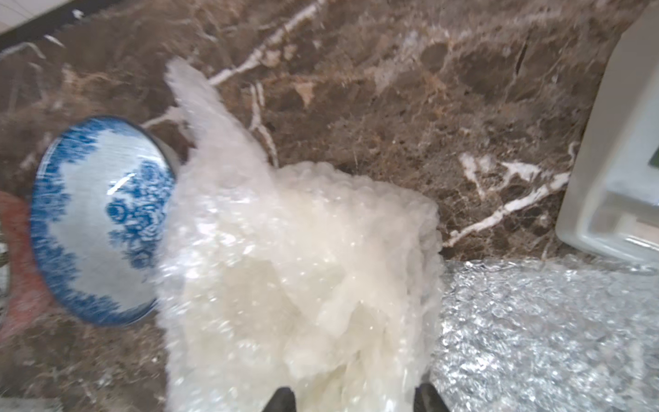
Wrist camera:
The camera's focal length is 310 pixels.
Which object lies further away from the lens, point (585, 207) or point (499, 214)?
point (499, 214)
